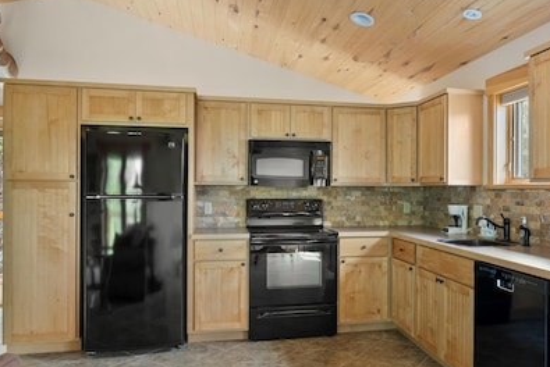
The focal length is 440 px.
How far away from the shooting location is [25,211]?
3725 millimetres

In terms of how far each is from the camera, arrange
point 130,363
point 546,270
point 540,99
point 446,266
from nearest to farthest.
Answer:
1. point 546,270
2. point 540,99
3. point 446,266
4. point 130,363

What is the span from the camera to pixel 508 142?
3.30m

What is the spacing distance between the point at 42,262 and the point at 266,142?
2065 mm

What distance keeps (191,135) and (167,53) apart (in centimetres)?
137

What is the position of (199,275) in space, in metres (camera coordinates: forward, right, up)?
(3.84, -0.62, -0.78)

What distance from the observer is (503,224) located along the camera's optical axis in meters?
3.14

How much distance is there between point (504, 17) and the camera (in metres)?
2.65

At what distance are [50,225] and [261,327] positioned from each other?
74.2 inches

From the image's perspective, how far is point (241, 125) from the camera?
419cm

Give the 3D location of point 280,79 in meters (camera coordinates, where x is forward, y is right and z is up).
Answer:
(4.71, 0.07, 1.11)

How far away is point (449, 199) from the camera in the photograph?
13.3 ft

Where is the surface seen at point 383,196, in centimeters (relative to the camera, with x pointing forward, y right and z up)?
(456, 116, -14)

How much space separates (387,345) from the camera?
12.0 feet

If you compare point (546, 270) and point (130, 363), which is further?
point (130, 363)

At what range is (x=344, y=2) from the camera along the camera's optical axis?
9.62 ft

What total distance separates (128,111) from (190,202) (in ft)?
2.93

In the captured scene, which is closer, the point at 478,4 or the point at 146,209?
the point at 478,4

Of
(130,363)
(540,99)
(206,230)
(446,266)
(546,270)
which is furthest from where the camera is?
(206,230)

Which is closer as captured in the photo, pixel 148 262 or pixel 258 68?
pixel 148 262

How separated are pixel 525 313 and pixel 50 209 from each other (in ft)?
11.4

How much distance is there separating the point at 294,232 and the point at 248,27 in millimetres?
1876

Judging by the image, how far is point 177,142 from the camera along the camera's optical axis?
12.2 feet
